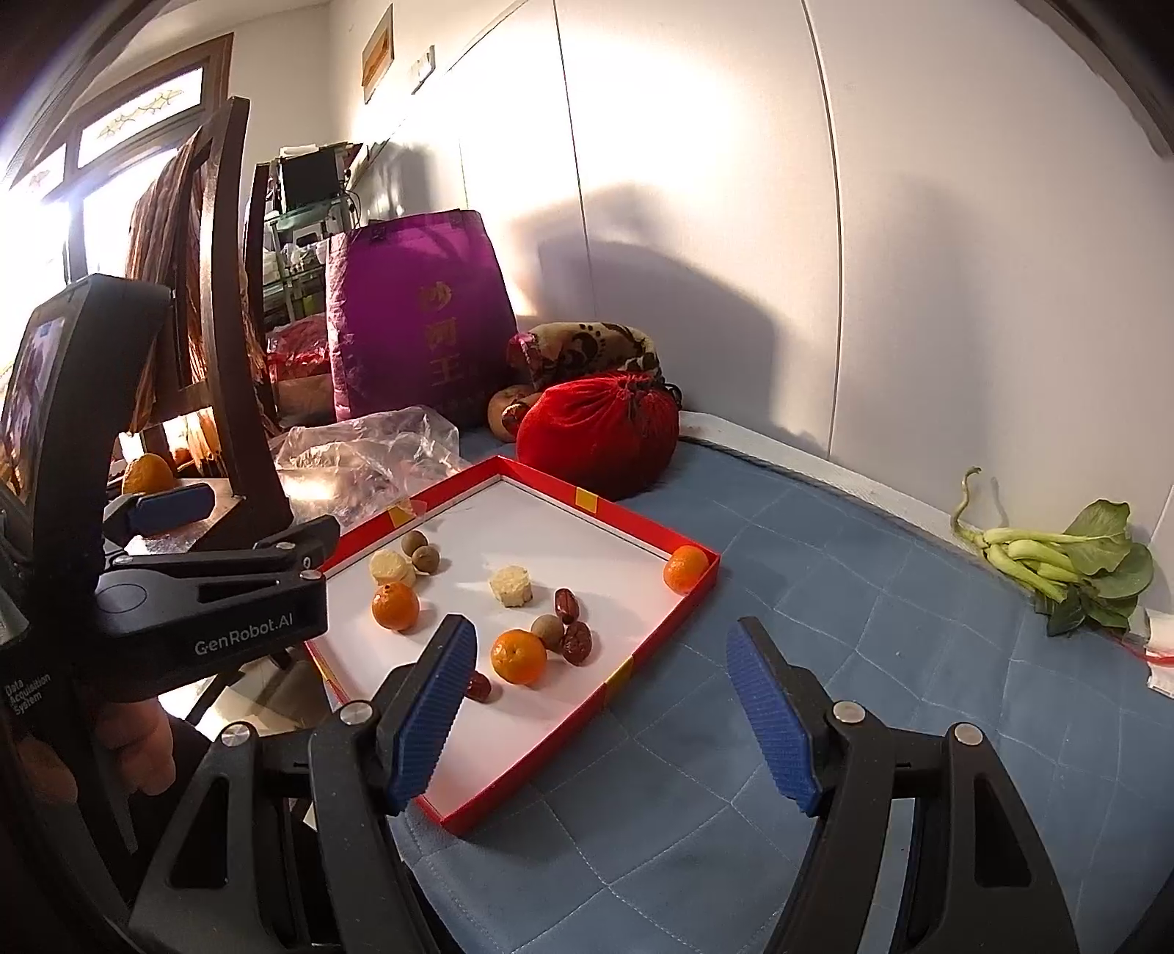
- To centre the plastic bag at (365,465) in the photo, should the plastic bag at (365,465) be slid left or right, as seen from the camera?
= right
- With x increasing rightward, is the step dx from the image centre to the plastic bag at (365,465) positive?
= no
